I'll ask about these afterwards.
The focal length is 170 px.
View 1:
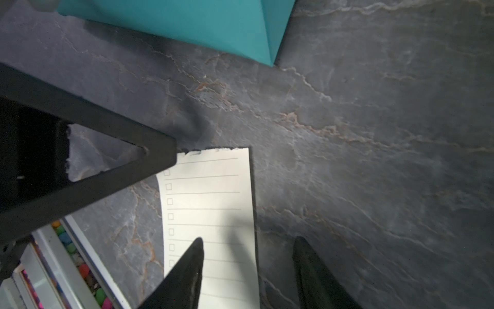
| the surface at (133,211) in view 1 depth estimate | 14 centimeters |
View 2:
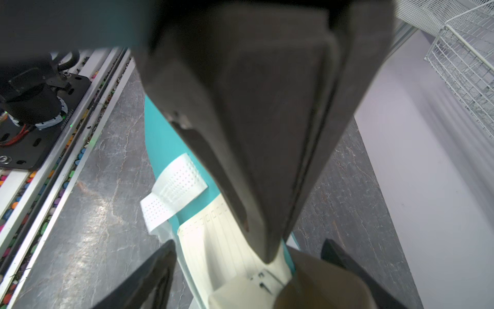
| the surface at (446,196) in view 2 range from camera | 37 centimeters |
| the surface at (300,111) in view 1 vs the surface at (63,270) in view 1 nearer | the surface at (300,111) in view 1 |
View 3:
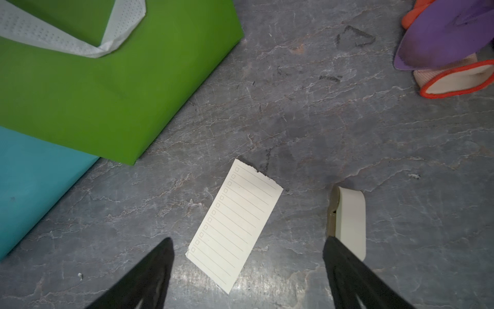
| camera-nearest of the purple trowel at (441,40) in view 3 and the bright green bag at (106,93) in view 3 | the bright green bag |
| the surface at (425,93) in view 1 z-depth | 9 centimeters |
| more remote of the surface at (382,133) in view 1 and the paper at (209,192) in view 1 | the paper at (209,192) in view 1 |
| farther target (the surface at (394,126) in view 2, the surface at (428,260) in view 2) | the surface at (394,126) in view 2 |
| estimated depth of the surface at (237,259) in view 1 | 11 centimeters |
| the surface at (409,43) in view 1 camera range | 9 centimeters |
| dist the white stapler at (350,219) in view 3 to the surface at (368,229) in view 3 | 5 centimeters |
